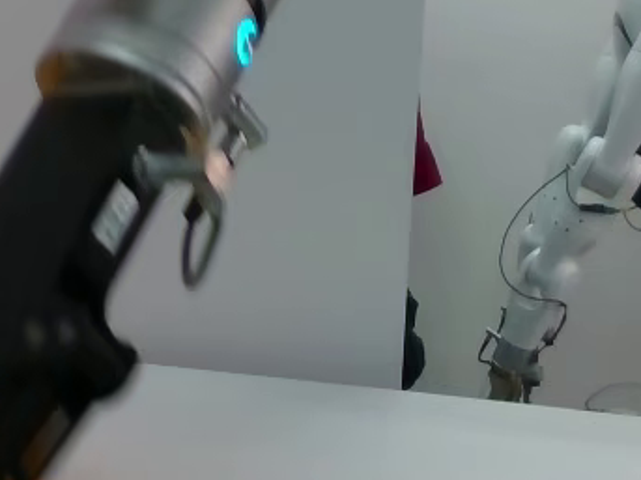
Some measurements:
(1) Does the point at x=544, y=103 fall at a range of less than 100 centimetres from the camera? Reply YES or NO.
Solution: NO.
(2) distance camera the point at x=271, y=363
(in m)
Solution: 0.827
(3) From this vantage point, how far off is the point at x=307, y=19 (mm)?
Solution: 801
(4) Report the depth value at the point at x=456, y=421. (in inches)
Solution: 28.4
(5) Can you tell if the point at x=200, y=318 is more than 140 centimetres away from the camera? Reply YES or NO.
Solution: NO.
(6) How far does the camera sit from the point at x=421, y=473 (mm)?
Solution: 630
